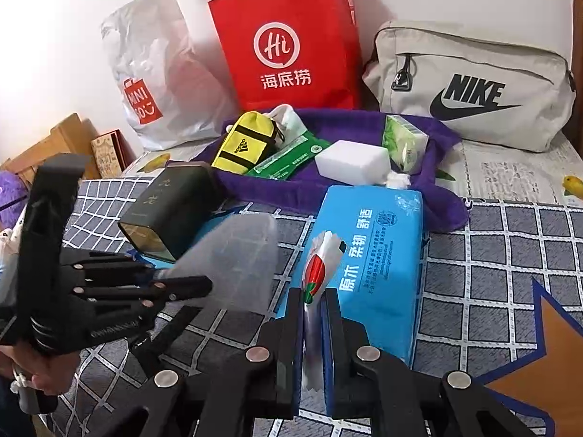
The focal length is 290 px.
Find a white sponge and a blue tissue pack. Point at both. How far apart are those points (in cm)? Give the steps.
White sponge: pixel (353, 162), depth ~ 32.4 cm
Blue tissue pack: pixel (372, 260), depth ~ 19.7 cm
Offset across the image ~ 9.3 cm
Depth offset = 32.4 - 19.7 = 12.7 cm
Distance = sqrt(offset across the image**2 + depth offset**2) = sqrt(9.3**2 + 12.7**2) = 15.7 cm
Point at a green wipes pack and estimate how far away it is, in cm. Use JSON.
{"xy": [291, 160], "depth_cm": 40.8}
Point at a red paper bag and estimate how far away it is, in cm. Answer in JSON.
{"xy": [286, 41], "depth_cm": 41.5}
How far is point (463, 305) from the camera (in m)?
0.215
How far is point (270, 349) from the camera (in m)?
0.078
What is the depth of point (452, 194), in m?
0.281
